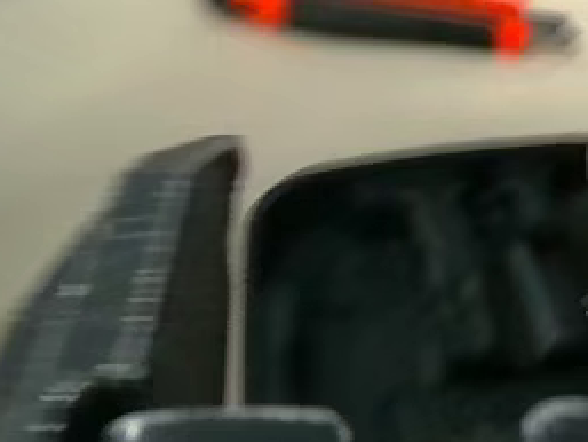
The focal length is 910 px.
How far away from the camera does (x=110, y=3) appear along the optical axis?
0.38 metres

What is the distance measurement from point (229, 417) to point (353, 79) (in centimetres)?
28.3

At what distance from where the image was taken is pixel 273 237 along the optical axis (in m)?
0.26

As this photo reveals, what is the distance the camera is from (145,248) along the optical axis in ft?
0.25

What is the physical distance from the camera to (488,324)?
0.785ft

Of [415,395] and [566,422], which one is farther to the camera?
[415,395]

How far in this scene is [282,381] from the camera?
0.763ft

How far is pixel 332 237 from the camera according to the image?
265 mm

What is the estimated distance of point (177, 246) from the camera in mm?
77

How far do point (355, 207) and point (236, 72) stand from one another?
0.10m

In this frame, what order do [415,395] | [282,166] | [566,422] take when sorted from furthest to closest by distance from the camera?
1. [282,166]
2. [415,395]
3. [566,422]

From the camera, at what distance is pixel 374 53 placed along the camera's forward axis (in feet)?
1.16

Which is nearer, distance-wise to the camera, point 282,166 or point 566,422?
point 566,422

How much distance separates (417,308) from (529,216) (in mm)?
47

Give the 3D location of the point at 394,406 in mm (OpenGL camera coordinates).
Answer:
(25, -46, -228)

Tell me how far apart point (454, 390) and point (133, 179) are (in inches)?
6.19

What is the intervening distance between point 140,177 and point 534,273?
0.18 metres

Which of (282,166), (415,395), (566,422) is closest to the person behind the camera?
(566,422)

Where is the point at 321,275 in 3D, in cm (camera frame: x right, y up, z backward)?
(0.8, -1.5, -25.5)

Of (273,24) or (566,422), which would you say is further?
(273,24)

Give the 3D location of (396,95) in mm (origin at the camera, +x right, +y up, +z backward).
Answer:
(39, 47, -334)

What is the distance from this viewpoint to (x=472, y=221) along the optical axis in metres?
0.26

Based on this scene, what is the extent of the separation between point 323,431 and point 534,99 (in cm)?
28.8
